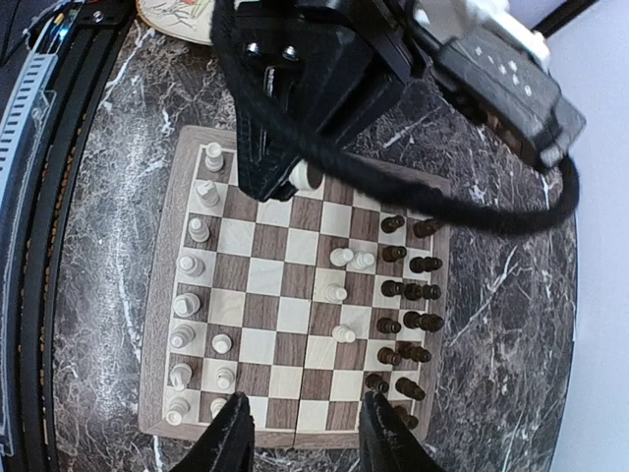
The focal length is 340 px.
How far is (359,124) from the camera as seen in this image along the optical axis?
0.143 m

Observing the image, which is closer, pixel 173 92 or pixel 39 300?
pixel 39 300

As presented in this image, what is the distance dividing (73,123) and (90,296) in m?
0.182

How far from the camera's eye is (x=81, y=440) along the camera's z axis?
244 mm

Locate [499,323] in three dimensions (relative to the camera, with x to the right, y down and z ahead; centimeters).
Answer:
(25.0, 11.0, 37.4)

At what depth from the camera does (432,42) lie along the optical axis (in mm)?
104

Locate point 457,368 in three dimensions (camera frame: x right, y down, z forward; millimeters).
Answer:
(180, 155, 351)

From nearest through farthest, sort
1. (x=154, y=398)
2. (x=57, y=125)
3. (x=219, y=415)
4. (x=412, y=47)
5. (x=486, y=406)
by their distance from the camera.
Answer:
(x=219, y=415) → (x=412, y=47) → (x=154, y=398) → (x=57, y=125) → (x=486, y=406)

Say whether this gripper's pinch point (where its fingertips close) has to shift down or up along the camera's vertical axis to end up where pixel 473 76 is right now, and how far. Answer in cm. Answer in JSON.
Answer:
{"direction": "up", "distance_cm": 10.2}

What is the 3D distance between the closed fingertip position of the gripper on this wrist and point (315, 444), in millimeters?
232

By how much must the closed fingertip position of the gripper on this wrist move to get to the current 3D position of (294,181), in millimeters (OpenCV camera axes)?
(-5, -76, 52)

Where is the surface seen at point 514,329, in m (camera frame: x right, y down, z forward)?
(0.280, 0.124, 0.379)

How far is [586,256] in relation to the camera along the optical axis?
440 mm

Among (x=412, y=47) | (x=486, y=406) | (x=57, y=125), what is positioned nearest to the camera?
(x=412, y=47)

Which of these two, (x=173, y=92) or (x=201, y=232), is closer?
(x=201, y=232)

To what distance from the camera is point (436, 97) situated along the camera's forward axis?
39.9 cm

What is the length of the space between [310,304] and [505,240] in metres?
0.285

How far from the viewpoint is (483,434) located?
34.8 cm

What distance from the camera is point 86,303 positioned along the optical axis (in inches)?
10.60

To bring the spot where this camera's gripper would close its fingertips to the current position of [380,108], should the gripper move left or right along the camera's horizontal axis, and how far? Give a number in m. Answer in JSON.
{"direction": "right", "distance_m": 0.035}

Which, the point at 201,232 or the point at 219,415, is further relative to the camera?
the point at 201,232

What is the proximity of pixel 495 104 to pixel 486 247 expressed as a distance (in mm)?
347

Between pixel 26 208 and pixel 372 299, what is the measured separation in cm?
36.2

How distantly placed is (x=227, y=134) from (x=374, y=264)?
0.607ft

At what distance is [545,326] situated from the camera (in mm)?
396

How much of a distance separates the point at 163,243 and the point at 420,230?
0.240m

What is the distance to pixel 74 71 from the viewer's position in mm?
290
